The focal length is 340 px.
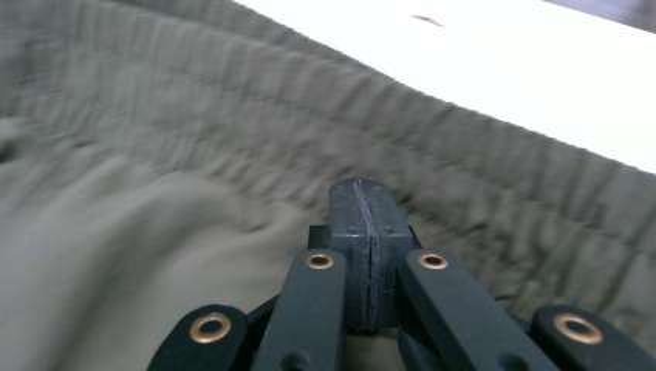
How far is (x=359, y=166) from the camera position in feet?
0.429

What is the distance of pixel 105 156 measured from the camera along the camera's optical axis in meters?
0.153

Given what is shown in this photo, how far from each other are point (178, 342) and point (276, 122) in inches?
3.93

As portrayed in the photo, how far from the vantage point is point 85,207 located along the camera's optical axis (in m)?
0.121

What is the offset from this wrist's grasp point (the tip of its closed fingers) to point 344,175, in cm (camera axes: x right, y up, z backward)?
(-0.2, 1.0, -1.9)

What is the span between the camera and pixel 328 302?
58mm

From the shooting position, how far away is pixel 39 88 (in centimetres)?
16.5

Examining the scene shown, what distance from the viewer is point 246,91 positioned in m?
0.141

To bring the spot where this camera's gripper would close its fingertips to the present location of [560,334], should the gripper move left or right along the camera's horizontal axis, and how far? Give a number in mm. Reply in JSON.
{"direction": "right", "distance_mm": 28}

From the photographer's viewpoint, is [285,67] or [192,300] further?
[285,67]

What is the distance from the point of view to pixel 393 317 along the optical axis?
0.273 ft

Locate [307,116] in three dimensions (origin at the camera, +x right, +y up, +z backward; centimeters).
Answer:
(-0.8, 2.7, -13.5)

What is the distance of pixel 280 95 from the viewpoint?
13.7 centimetres

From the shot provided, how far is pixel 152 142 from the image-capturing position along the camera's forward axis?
0.153 m

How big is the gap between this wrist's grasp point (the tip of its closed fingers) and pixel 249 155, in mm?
55

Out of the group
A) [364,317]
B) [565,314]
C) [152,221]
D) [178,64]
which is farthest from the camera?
[178,64]

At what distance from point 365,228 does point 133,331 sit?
68 mm

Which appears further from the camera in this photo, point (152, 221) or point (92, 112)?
point (92, 112)

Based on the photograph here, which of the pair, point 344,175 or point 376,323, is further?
point 344,175

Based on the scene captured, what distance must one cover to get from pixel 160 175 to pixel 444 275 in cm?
12.7

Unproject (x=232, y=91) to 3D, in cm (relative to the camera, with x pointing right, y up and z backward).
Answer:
(-4.0, 4.0, -14.3)

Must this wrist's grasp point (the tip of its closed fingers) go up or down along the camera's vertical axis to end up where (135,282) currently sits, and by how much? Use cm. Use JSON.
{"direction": "down", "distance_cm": 2.2}

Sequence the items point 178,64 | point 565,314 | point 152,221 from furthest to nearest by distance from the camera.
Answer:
point 178,64 > point 152,221 > point 565,314

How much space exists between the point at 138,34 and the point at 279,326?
0.160 m

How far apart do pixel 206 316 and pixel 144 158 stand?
119 mm

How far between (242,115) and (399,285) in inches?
3.90

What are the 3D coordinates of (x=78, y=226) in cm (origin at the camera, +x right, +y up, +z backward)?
(-8.1, -1.3, -10.8)
